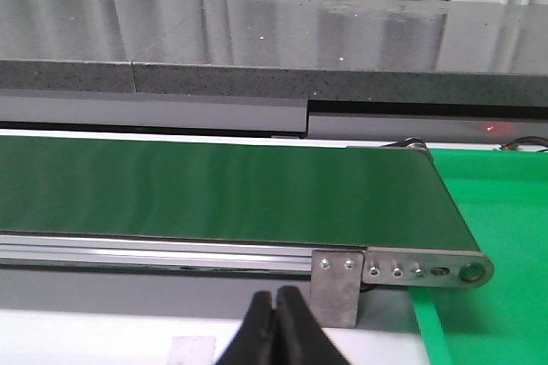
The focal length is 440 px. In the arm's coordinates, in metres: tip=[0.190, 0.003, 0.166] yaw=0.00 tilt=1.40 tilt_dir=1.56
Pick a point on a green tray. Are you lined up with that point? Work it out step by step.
Green tray: at (494, 336)
Where the gripper would land if it went straight down: below the picture
Gap right in the picture ≈ 0.156 m
Gap up in the picture ≈ 0.140 m
Picture right, in the arm's axes = (cos(yaw), sin(yaw)) = (cos(0.00), sin(0.00)) = (1.000, 0.000)
Picture up, in the arm's axes = (-sin(yaw), cos(yaw)) = (0.000, 1.000)
Move = gap right * picture right + gap up * picture up = 0.156 * (1.000, 0.000) + 0.140 * (0.000, 1.000) = (0.156, 0.140) m
New position = tip + move = (0.190, 0.003) + (0.156, 0.140) = (0.346, 0.143) m
Distance to move = sqrt(0.156^2 + 0.140^2) = 0.210 m
Lined up (within 0.02 m)? 0.210 >= 0.02, so no
